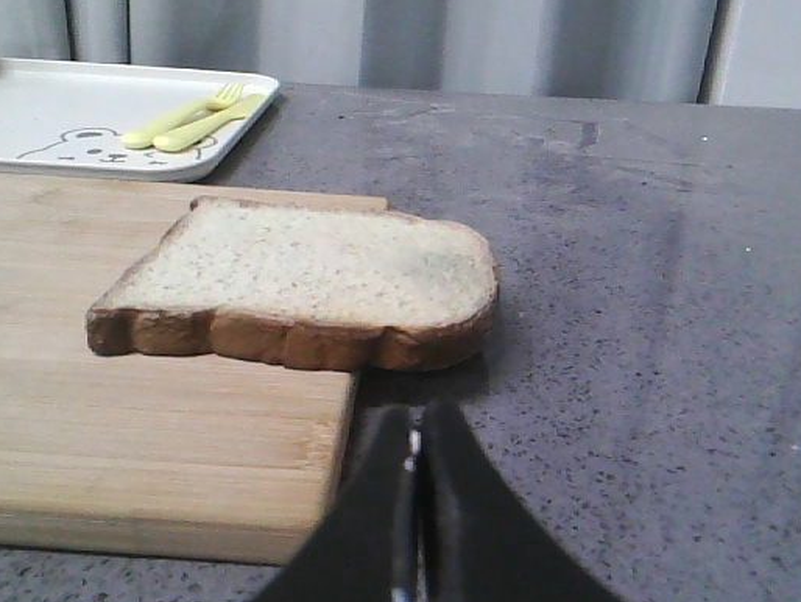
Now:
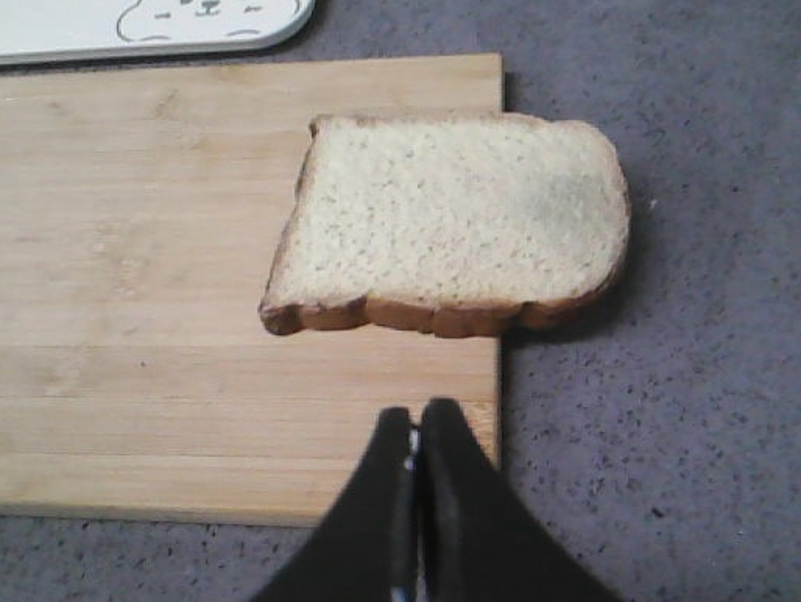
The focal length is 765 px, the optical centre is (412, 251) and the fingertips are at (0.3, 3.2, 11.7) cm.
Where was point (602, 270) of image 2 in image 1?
[467, 312]
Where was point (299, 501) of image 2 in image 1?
[74, 494]
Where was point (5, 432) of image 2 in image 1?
out of view
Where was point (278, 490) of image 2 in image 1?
[50, 483]
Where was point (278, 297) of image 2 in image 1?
[113, 302]
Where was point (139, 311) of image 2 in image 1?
out of view
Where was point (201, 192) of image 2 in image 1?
[57, 251]
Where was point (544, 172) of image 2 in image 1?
[418, 248]
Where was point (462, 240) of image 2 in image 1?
[327, 282]
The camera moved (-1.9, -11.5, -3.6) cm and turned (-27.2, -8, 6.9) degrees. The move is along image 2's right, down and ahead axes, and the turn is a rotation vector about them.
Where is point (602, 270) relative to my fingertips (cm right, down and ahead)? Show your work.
Same point in image 1: (467, 312)
Lens distortion: small
Corrected for the turn = (467, 312) rotated by (27.2, 8, -6.9) degrees = (571, -86)
Parallax in y = -86 - 270 = -356 px
Pixels from centre = -86 - 251 = -337 px
Depth = (focal length * move down - pixels from centre * move ahead) / parallax = (765 * (-11.5) - (-337) * (-3.6)) / (-356) = (-8797.5 - 1213.2) / (-356) = -10010.7 / (-356) = 28.1 cm
Right of the camera = (x - centre x) * depth / focal length = (602 - 412) * 28.1 / 765 = 7.0 cm
Down from the camera = (y - centre y) * depth / focal length = (270 - 251) * 28.1 / 765 = 0.7 cm
Offset = (right, down, depth) - fingertips = (7.0, 0.7, 28.1) - (0.3, 3.2, 11.7) = (6.7, -2.5, 16.4) cm
Between the fingers? no
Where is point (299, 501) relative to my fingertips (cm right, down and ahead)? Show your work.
Same point in image 1: (74, 494)
Lens distortion: small
Corrected for the turn = (74, 494) rotated by (27.2, 8, -6.9) degrees = (215, 149)
Parallax in y = 149 - 501 = -352 px
Pixels from centre = 149 - 251 = -102 px
Depth = (focal length * move down - pixels from centre * move ahead) / parallax = (765 * (-11.5) - (-102) * (-3.6)) / (-352) = (-8797.5 - 367.2) / (-352) = -9164.7 / (-352) = 26.0 cm
Right of the camera = (x - centre x) * depth / focal length = (299 - 412) * 26.0 / 765 = -3.8 cm
Down from the camera = (y - centre y) * depth / focal length = (501 - 251) * 26.0 / 765 = 8.5 cm
Offset = (right, down, depth) - fingertips = (-3.8, 8.5, 26.0) - (0.3, 3.2, 11.7) = (-4.1, 5.3, 14.3) cm
Between the fingers? no
